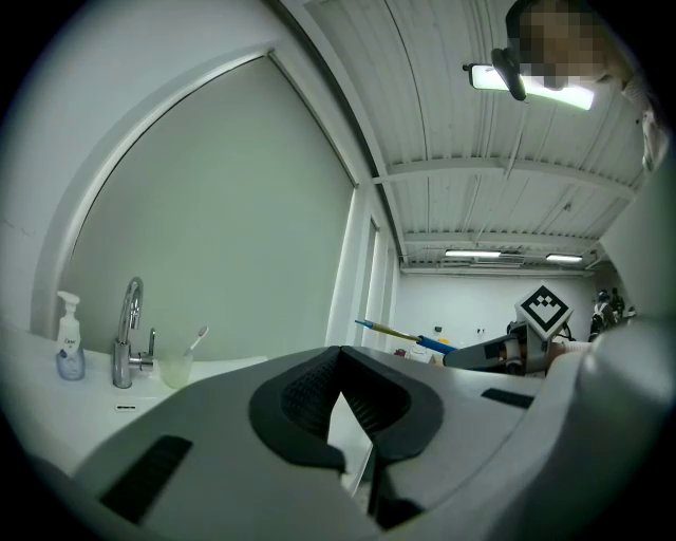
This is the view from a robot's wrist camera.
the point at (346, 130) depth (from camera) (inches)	45.1
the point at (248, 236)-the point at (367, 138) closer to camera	point at (248, 236)
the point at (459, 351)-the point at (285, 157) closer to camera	point at (459, 351)
